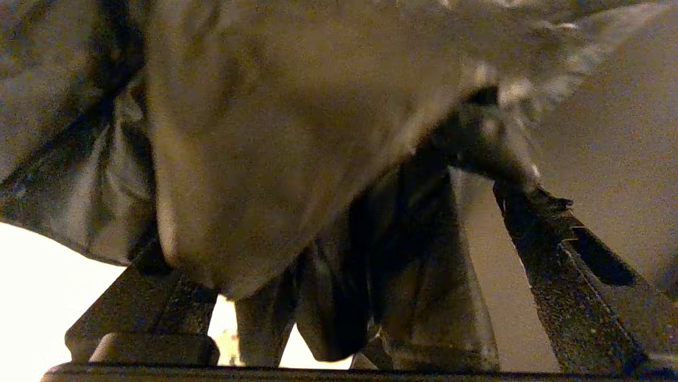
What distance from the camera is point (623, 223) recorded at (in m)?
0.33

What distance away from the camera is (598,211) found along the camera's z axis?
1.119 feet

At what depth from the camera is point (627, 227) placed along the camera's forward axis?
0.33m

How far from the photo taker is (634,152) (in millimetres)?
320
